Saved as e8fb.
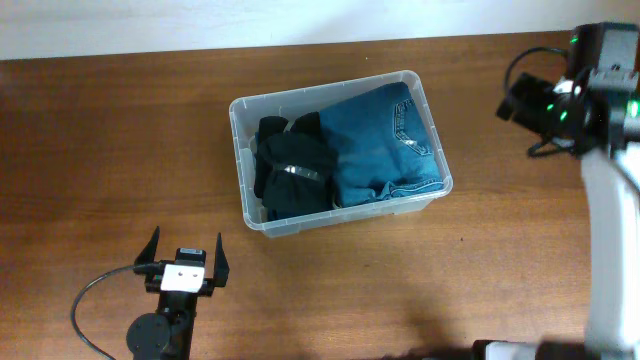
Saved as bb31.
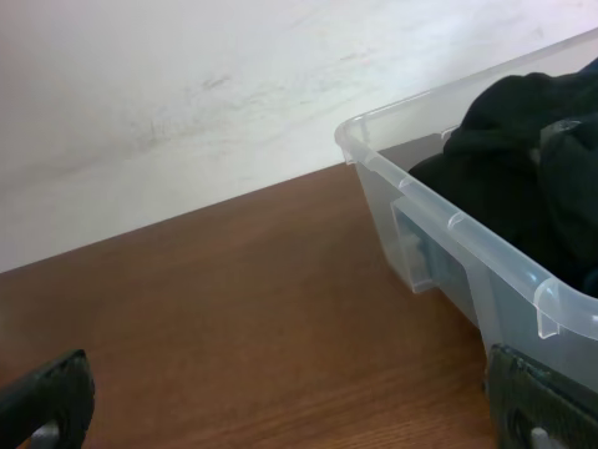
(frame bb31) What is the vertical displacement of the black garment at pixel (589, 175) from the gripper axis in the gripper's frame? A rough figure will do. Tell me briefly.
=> Offset is 13 millimetres up.
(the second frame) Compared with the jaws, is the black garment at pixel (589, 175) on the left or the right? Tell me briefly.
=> From what I can see, right.
